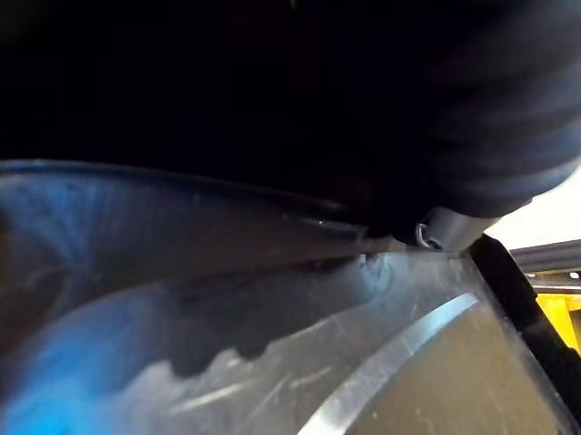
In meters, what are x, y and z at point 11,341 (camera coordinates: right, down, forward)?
(-0.066, 0.025, 0.065)

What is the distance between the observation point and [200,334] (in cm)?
8.8

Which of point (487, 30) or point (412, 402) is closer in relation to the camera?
point (487, 30)

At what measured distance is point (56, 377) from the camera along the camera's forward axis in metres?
0.067

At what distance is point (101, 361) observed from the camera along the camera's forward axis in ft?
0.238

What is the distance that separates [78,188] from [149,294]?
0.038m

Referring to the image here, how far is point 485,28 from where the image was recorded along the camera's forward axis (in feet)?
0.210

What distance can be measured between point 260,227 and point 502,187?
8.3cm

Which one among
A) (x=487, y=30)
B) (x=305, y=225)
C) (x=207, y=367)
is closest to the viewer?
(x=487, y=30)

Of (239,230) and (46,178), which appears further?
(239,230)

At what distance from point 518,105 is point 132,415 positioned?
0.123 m

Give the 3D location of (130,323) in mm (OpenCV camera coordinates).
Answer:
(-46, 25, 79)

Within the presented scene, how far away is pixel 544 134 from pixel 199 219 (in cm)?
10.6

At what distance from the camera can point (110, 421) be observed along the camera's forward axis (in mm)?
68

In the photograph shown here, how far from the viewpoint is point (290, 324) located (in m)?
0.107

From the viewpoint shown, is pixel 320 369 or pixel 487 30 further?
pixel 320 369

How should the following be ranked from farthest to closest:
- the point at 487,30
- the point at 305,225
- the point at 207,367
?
the point at 305,225
the point at 207,367
the point at 487,30

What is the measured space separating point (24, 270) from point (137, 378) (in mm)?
40

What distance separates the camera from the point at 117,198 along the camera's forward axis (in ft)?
0.294

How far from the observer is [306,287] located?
11.8 centimetres

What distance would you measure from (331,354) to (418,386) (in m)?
0.055

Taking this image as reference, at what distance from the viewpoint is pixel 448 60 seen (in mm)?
69

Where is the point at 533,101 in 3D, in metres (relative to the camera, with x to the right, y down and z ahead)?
(0.058, -0.032, 0.069)
